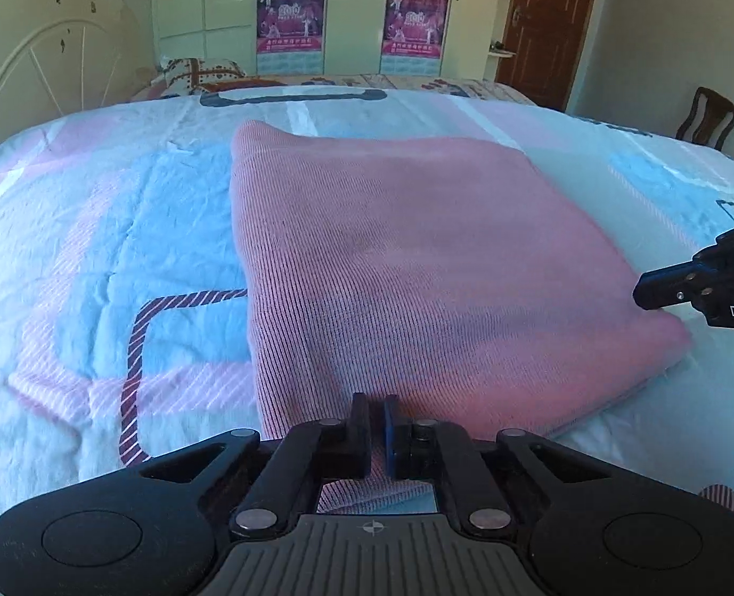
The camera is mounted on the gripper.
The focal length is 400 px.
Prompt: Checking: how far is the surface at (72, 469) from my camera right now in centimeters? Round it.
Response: 12

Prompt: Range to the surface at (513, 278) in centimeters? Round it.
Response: 20

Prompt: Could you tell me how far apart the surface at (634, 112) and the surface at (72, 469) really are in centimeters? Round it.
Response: 348

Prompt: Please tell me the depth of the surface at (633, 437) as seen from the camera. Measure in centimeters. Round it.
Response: 16

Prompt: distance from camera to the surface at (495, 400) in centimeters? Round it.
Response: 15

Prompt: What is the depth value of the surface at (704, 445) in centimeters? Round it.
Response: 16

